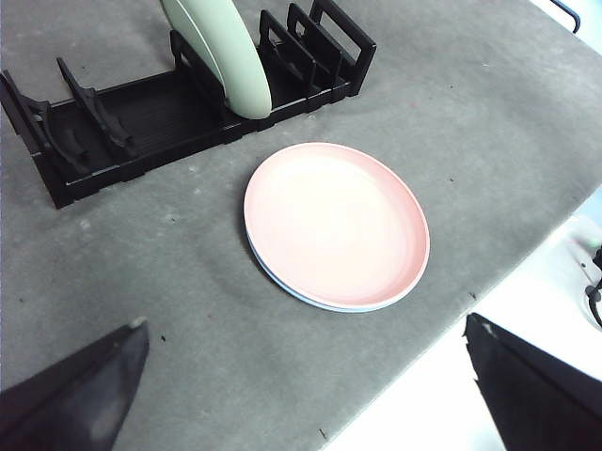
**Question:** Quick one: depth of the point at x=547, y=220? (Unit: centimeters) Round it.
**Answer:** The camera is 56 centimeters from the point at x=547, y=220.

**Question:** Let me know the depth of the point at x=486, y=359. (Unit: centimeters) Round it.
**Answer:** Somewhere near 11 centimeters.

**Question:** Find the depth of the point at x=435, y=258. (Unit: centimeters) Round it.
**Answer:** Its depth is about 49 centimeters.

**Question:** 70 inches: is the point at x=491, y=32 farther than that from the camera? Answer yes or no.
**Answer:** No

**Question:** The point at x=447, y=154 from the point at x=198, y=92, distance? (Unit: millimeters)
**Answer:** Approximately 334 millimeters.

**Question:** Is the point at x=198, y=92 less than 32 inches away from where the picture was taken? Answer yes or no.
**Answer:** Yes

